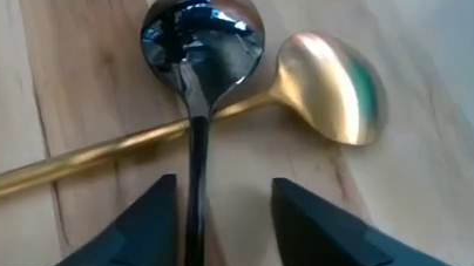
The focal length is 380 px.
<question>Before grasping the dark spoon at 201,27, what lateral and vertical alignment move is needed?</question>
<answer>1.0 cm to the left, 4.3 cm up</answer>
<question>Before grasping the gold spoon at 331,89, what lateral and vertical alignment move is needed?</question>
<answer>3.0 cm to the right, 2.6 cm up</answer>
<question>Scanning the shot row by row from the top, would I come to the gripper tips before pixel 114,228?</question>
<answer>yes</answer>
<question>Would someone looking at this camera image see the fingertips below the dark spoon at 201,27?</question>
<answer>yes</answer>
